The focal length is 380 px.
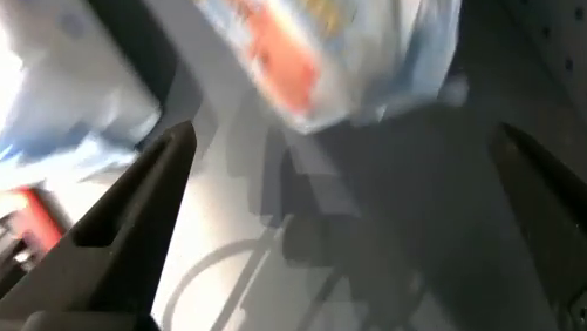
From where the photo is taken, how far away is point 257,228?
0.715ft

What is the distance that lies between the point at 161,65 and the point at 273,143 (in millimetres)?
78

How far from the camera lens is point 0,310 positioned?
71 mm

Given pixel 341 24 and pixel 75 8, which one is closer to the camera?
pixel 341 24

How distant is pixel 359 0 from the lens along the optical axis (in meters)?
0.125

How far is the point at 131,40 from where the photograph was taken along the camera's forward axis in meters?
0.221

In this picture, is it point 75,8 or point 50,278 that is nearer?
point 50,278

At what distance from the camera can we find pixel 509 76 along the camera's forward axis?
0.232m

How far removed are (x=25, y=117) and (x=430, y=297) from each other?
8.36 inches

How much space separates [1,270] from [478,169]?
0.900 feet

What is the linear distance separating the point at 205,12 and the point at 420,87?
14.2 cm

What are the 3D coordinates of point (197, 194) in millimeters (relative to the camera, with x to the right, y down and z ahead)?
(-54, 16, 217)

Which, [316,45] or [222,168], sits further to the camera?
[222,168]

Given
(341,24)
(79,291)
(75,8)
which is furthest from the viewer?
(75,8)

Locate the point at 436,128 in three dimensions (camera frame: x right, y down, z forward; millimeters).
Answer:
(86, -22, 229)

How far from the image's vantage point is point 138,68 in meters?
0.221

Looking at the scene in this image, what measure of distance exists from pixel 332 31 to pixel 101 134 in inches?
4.54

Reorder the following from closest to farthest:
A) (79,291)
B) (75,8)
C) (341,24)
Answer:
(79,291)
(341,24)
(75,8)

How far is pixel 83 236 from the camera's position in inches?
3.40

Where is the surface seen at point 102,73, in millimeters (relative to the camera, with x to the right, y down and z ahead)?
(-80, -39, 162)

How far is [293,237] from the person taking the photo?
0.719 ft

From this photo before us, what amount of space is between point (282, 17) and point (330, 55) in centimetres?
2.2

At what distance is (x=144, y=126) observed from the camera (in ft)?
0.682
